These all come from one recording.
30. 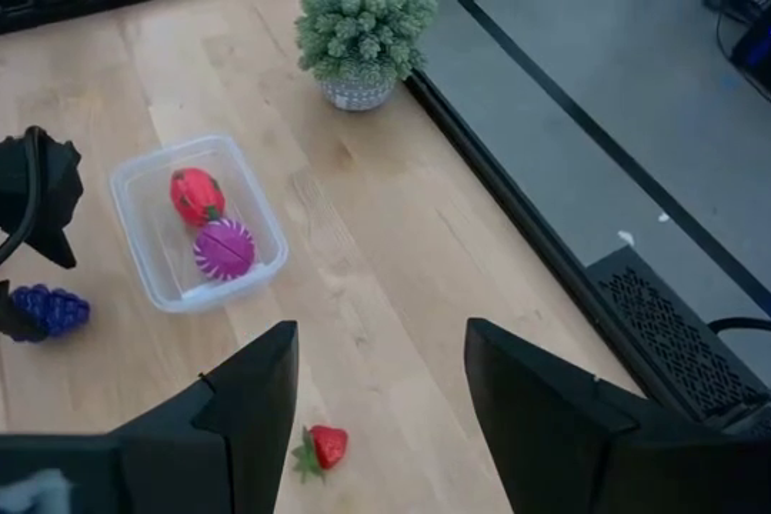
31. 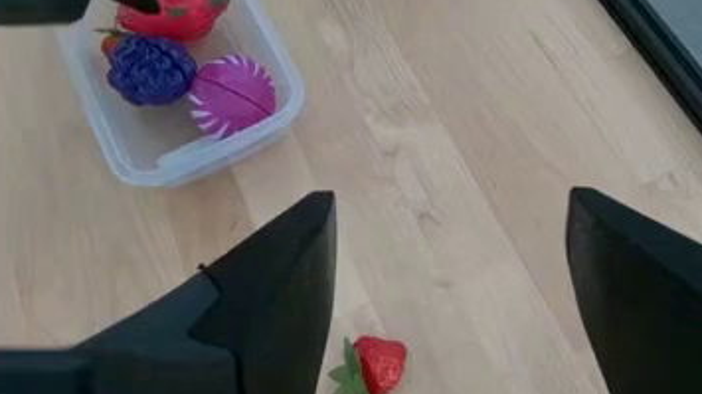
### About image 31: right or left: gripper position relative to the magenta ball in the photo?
right

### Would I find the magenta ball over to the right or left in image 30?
left

